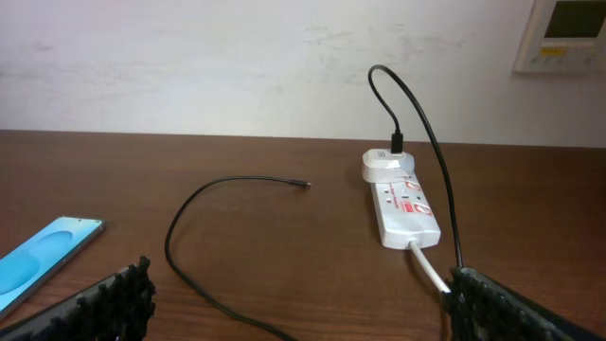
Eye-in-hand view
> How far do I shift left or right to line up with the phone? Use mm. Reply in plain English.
The TCP must translate sideways to align with the phone, by 280 millimeters to the left.
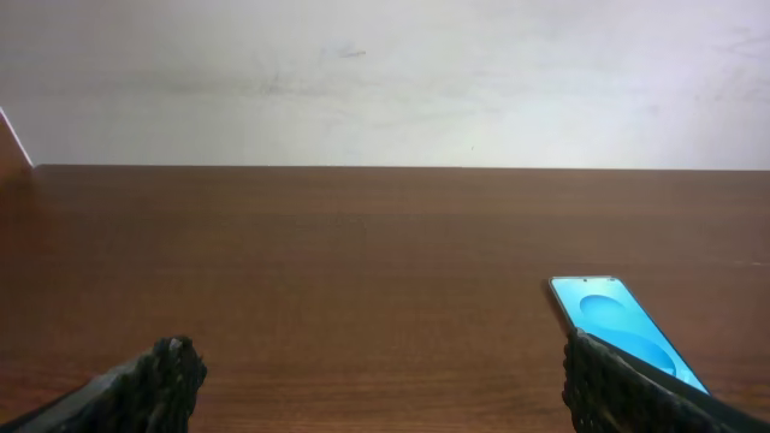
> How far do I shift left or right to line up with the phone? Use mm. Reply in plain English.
The TCP must translate sideways to align with the phone, by 190 millimeters to the right.
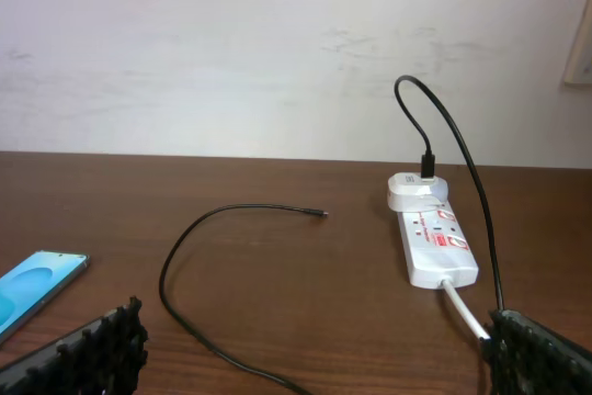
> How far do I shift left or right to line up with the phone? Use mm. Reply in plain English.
The TCP must translate sideways to align with the phone, by 281 millimeters to the left.
